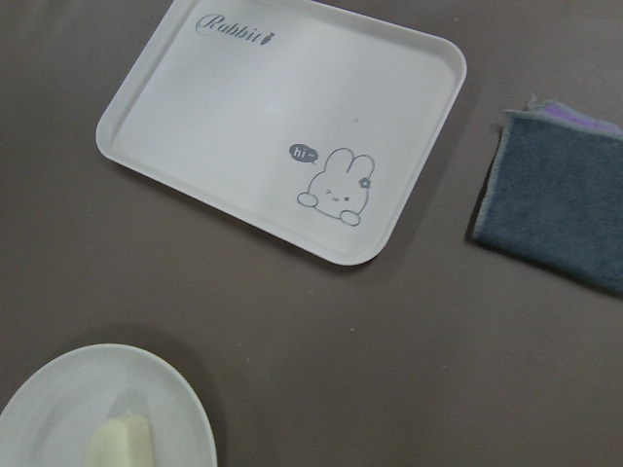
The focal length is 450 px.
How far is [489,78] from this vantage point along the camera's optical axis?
395 millimetres

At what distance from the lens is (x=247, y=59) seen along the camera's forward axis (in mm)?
448

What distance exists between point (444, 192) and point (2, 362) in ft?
1.386

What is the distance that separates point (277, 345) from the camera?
0.366 meters

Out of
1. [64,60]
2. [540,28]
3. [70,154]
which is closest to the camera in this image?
[540,28]

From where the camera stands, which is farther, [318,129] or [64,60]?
[64,60]

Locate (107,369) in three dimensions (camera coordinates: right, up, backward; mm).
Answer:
(-172, -115, -376)

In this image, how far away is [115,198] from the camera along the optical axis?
0.434 metres

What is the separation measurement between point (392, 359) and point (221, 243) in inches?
6.93

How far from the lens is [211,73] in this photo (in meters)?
0.452

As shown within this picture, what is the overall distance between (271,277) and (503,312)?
0.186 metres

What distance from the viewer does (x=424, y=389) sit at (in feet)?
1.103

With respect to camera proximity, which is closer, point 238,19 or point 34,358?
point 34,358

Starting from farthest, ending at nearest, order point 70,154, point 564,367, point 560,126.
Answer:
point 70,154, point 560,126, point 564,367

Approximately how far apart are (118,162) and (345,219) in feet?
0.757

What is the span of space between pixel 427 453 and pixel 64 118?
0.469 metres

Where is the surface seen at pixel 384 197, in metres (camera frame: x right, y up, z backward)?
(0.061, 0.030, -0.382)

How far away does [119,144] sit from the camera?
448 mm

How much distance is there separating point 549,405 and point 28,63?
610 mm

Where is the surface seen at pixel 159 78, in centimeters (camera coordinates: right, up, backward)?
(-15.8, 15.8, -46.3)

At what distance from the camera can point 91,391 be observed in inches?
14.84

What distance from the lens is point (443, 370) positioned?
0.337m

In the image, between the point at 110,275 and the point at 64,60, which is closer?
the point at 110,275
